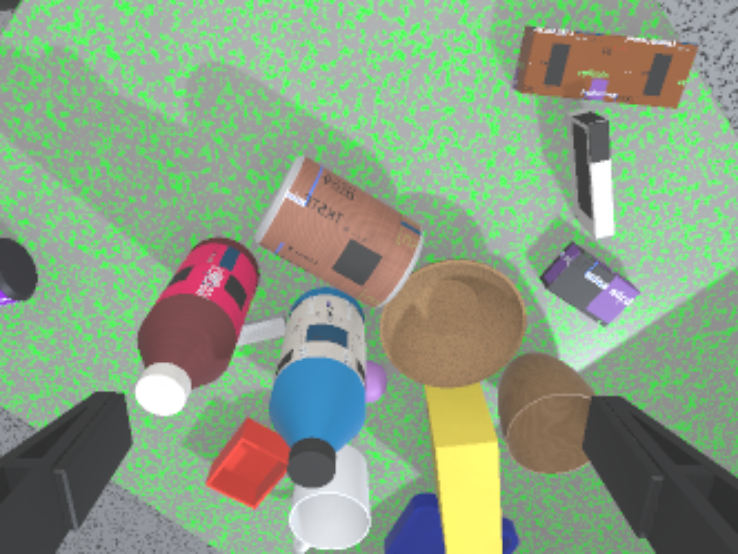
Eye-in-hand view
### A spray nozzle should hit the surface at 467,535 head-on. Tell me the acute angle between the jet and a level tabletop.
90 degrees.

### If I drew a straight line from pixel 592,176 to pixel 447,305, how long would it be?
0.157 meters.

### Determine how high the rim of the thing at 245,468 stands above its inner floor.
0.028 meters.

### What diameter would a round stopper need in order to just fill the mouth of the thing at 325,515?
0.073 meters.

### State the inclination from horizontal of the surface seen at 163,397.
0 degrees.

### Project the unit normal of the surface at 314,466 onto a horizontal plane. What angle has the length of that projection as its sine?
1 degree.

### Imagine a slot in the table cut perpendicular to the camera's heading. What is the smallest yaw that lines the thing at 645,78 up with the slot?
6 degrees.

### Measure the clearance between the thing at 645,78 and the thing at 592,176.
0.009 meters.

